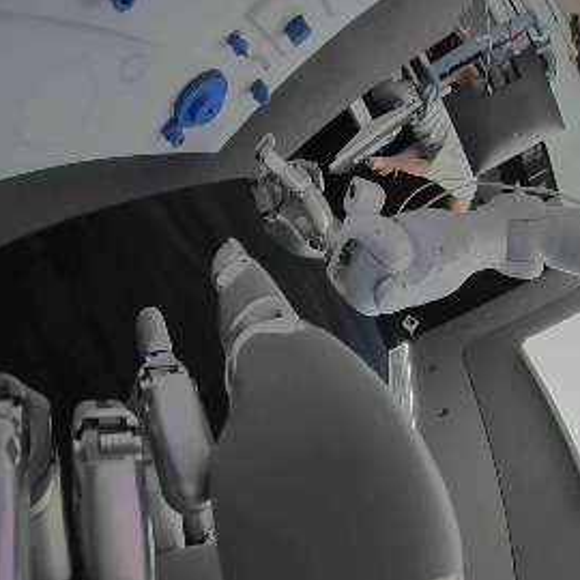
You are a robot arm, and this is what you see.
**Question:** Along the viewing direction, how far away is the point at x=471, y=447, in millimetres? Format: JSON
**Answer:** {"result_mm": 1715}

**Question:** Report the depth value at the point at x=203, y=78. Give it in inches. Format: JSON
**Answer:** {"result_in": 9.9}

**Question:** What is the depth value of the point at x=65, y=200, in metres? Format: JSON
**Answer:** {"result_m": 0.236}

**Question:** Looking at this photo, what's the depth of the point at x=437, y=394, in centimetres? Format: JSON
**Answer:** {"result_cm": 234.7}

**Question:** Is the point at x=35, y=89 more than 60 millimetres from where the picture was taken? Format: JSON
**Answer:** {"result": true}

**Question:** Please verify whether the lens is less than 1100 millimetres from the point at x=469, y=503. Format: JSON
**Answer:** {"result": false}

